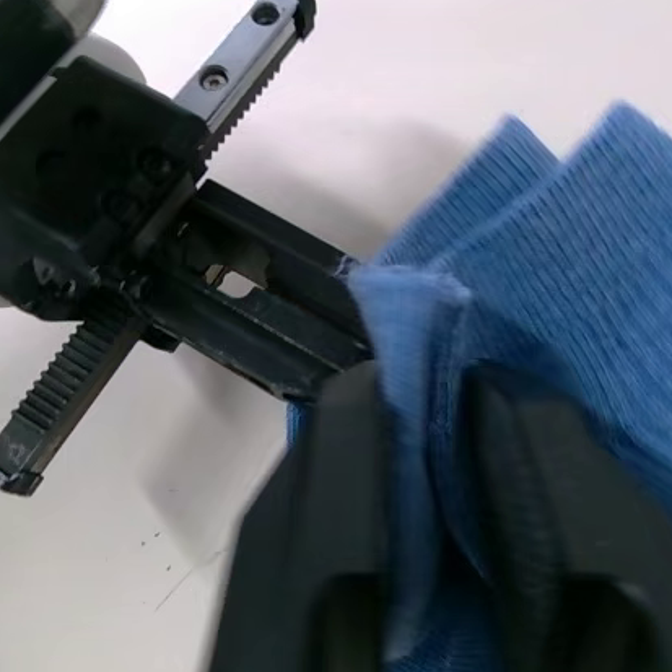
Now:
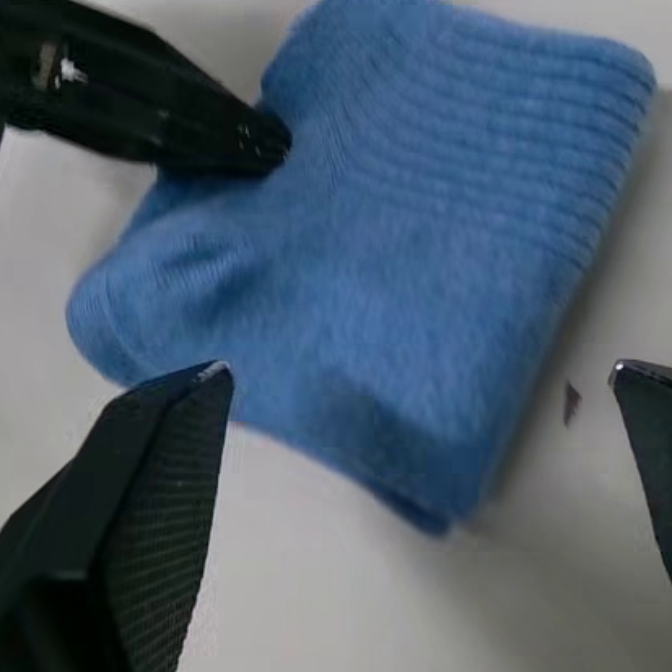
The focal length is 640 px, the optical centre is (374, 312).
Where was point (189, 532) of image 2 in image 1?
on the gripper
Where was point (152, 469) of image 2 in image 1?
on the gripper
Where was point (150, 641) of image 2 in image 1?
on the gripper
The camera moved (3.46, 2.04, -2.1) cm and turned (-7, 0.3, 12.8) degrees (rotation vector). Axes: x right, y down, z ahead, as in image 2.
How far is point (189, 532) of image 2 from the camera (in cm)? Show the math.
In image 1: it moves with the camera, so can't triangulate
Estimated depth ≈ 8.1 cm
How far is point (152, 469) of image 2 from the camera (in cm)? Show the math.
In image 1: it moves with the camera, so can't triangulate
Estimated depth ≈ 6.8 cm
